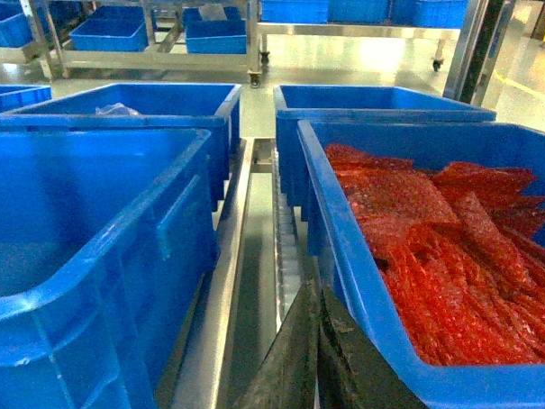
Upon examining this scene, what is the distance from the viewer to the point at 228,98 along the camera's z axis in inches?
29.84

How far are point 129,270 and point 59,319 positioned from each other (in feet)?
0.212

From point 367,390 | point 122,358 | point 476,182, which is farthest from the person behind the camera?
point 476,182

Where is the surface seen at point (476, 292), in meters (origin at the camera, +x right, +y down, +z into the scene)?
(0.184, 0.079, 0.321)

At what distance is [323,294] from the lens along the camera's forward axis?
92mm

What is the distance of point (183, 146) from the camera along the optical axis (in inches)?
17.44

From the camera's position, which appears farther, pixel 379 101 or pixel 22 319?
pixel 379 101

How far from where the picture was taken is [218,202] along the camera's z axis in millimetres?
648

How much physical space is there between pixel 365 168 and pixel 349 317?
472mm

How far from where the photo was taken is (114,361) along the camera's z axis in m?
0.209

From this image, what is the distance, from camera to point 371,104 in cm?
96.4

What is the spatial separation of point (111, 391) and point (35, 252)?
354mm

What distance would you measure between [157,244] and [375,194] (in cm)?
30.4

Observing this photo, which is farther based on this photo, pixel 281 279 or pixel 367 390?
pixel 281 279

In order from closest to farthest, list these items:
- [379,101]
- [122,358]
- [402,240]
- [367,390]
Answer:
[367,390] < [122,358] < [402,240] < [379,101]

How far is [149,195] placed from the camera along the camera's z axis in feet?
0.853

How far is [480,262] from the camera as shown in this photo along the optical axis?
0.385 meters

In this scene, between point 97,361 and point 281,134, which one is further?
point 281,134

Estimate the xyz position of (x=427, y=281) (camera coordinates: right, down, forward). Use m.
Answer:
(0.121, 0.060, 0.279)

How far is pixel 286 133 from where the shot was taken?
1.960ft

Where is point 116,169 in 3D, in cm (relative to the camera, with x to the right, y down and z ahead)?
(-19.4, -4.3, 45.1)

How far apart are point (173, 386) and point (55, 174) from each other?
309mm

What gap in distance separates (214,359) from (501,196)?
0.430 meters
